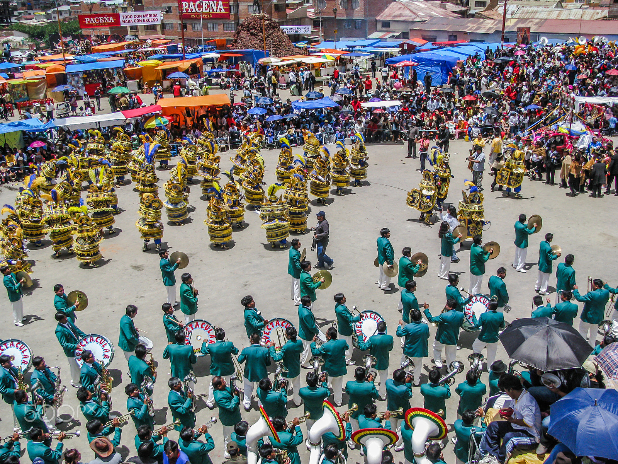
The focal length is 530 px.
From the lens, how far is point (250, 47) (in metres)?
53.0

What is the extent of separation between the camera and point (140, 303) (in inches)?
484

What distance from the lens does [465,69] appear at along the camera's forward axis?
126ft

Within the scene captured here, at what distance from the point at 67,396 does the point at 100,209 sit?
25.0 ft

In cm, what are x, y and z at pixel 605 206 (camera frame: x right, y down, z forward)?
(959, -83, 1727)

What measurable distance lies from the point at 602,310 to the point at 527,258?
14.0 ft

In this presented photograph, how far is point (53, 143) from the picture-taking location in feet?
81.1

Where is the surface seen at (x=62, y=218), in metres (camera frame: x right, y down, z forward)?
(-6.76, -0.37, 14.63)

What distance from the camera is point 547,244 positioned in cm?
1160

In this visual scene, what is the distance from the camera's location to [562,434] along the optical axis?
16.4 feet

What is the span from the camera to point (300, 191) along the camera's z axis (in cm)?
1531

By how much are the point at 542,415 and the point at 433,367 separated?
3.80 metres

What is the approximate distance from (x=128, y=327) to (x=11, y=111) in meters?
31.6

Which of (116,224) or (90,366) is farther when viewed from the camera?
(116,224)

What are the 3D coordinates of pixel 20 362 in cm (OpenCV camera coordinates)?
(-480, 217, 887)

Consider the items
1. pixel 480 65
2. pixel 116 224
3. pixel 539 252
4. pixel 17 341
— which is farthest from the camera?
pixel 480 65

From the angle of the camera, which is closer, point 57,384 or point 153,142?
point 57,384

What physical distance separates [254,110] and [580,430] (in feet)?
75.8

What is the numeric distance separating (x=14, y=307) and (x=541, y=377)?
10324mm

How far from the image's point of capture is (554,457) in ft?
16.6

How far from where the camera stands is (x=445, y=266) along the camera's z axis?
1286 centimetres

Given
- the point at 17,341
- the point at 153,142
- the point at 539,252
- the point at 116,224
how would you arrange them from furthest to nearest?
the point at 153,142, the point at 116,224, the point at 539,252, the point at 17,341

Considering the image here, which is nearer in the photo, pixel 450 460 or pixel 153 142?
pixel 450 460
